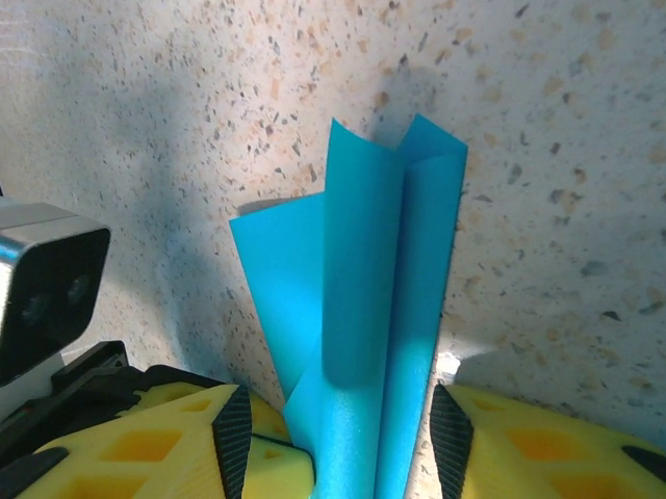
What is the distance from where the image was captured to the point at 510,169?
0.073 meters

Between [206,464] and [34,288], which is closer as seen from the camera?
[206,464]

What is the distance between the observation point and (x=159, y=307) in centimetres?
21.3

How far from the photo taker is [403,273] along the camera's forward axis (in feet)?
0.301

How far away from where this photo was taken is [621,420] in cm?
7.0

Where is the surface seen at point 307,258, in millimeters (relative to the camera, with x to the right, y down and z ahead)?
(-8, 1, 117)

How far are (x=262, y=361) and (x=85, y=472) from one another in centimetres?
9.4

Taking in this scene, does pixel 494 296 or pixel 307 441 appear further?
pixel 307 441

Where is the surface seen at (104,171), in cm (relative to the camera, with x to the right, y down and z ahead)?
(-12.7, -4.6, 22.4)

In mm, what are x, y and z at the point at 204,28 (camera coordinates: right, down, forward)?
(-41, -71, 127)

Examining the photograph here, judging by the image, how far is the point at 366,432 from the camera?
0.102m

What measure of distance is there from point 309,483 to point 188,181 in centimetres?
11.7

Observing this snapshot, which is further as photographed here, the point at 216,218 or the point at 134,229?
the point at 134,229

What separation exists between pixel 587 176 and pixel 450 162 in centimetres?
2.4

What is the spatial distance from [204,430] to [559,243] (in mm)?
69

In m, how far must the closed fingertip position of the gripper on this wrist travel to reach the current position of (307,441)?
0.050

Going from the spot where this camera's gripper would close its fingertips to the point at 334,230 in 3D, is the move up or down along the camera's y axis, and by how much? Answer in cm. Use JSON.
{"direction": "up", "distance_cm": 4.0}

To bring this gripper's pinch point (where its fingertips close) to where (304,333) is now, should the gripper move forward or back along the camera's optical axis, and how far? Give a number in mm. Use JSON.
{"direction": "forward", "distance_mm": 33}

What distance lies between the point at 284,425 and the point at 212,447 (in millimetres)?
82

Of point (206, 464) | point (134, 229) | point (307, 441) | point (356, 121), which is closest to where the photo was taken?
point (206, 464)

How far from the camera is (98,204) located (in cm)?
24.6

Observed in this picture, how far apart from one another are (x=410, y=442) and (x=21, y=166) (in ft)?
1.480

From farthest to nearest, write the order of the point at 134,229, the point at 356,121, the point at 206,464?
the point at 134,229 > the point at 356,121 > the point at 206,464

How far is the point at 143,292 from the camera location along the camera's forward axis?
0.226 m

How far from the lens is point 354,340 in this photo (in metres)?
0.093

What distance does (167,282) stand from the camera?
0.198 metres

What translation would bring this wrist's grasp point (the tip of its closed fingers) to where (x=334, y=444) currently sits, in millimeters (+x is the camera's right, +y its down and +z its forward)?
(-1, 15, 13)
